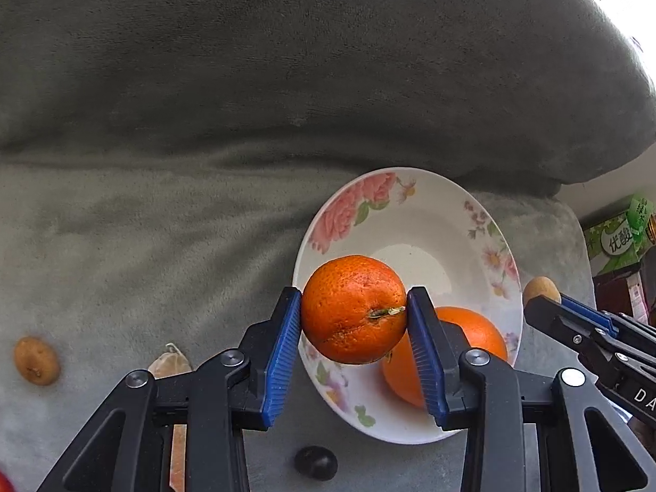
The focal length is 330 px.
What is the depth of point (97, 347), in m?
0.126
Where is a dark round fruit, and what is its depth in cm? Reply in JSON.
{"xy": [314, 461], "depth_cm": 14.0}
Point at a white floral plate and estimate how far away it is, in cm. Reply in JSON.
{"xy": [409, 219], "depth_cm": 22.9}
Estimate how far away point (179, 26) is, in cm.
11.8
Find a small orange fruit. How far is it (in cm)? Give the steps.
Location: (353, 298)
Edge pixels: (301, 309), (404, 309)
Apparent size = 404 - 301 = 103 px
True size ~ 3.4 cm
Depth = focal length * true size / apparent size = 330 * 3.4 / 103 = 10.9 cm
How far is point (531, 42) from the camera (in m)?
0.152
